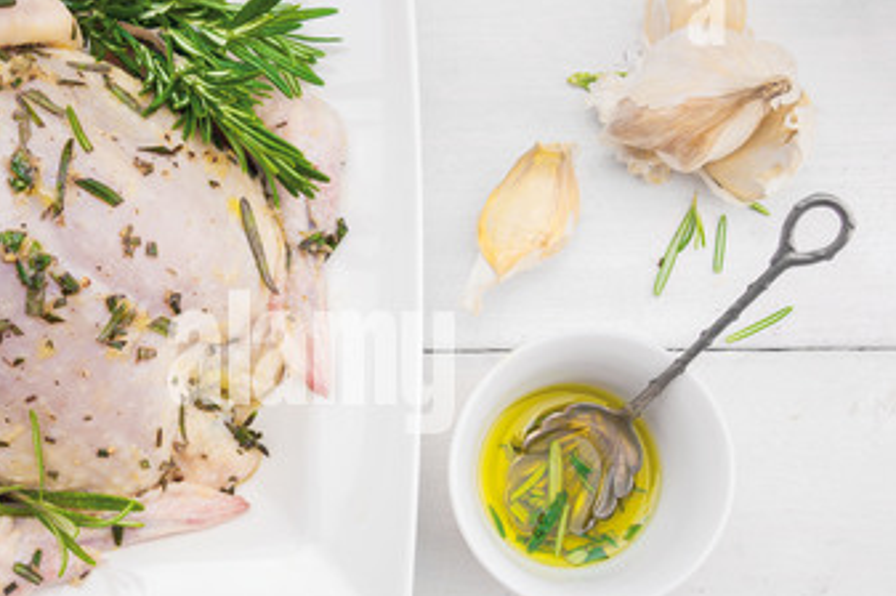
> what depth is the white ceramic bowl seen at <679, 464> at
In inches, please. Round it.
18 in
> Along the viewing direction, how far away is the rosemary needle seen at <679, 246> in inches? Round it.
19 in
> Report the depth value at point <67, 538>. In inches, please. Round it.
17 in
